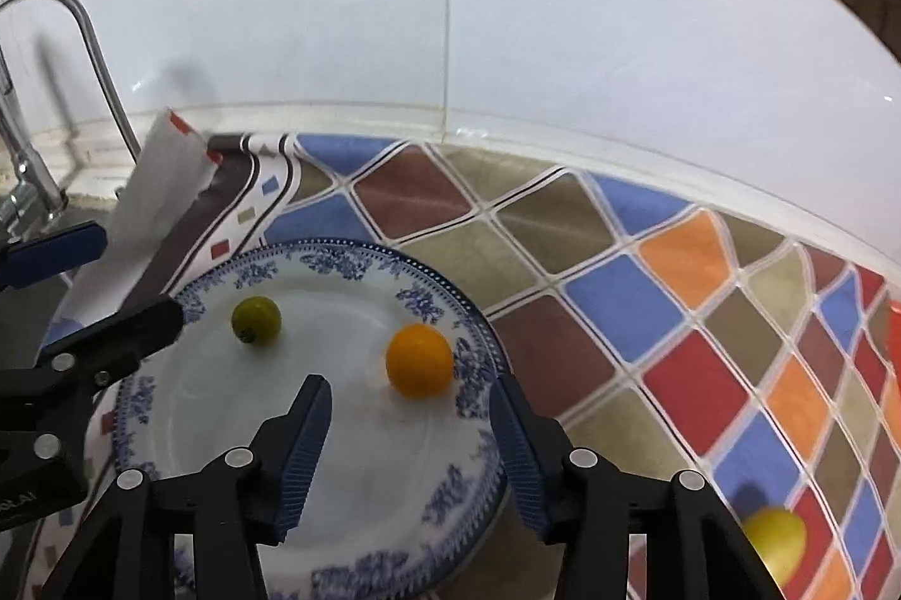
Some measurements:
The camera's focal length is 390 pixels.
**Question:** Hey, how wide's the small orange at 420,361?
**Answer:** In reality, the small orange at 420,361 is 3.2 cm wide.

**Question:** Range to the small orange at 420,361?
**Answer:** The small orange at 420,361 is at a depth of 17.4 cm.

**Question:** Calculate the distance from the small orange at 420,361 to the plate at 406,489.
**Answer:** The 3D distance between the small orange at 420,361 and the plate at 406,489 comes to 6.0 cm.

